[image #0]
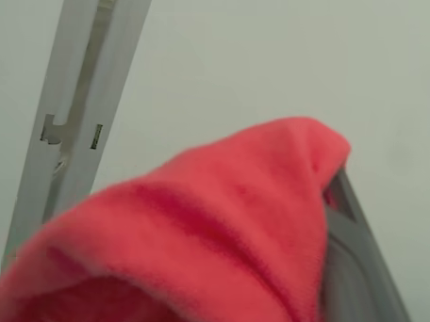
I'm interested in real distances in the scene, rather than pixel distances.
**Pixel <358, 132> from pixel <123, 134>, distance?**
About 36.6 cm.

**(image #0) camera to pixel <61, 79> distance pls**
About 56.5 cm.

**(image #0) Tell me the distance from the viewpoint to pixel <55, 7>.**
About 52.1 cm.

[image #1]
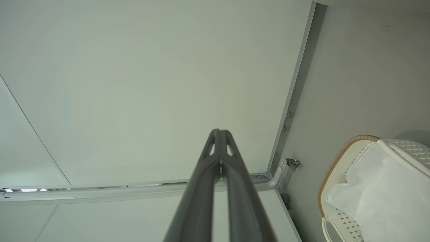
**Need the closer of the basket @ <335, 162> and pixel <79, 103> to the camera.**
The basket @ <335, 162>.

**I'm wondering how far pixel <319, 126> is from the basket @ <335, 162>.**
About 28.1 cm.

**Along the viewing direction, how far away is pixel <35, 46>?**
About 54.9 cm.

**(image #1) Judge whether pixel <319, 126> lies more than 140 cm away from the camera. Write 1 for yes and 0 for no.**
0

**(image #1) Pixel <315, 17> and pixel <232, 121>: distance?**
About 55.5 cm.

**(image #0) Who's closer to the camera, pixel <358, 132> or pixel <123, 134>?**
Pixel <123, 134>.

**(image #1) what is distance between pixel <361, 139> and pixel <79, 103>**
About 94.1 cm.

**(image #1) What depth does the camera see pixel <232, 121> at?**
About 80.1 cm.

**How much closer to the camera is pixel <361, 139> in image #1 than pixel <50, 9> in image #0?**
17.9 cm.

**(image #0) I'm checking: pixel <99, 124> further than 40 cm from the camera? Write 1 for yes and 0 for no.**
1

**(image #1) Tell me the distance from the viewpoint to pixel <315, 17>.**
About 64.9 cm.

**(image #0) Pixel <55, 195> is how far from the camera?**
About 64.0 cm.

